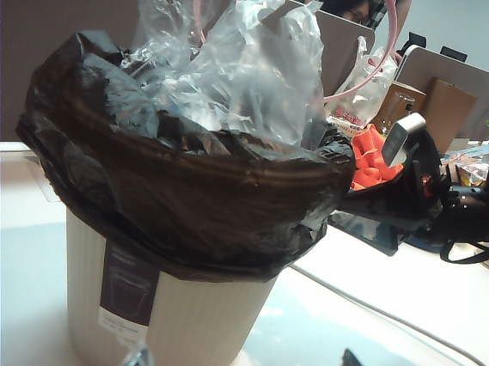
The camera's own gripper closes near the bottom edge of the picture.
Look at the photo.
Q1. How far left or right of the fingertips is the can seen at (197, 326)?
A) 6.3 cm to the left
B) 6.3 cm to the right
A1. A

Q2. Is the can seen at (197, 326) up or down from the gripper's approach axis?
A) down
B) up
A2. A

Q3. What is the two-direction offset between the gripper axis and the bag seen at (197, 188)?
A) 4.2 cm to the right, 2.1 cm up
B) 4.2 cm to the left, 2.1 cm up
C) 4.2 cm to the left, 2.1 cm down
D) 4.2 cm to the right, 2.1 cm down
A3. C

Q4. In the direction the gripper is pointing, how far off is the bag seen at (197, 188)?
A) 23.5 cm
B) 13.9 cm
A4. B

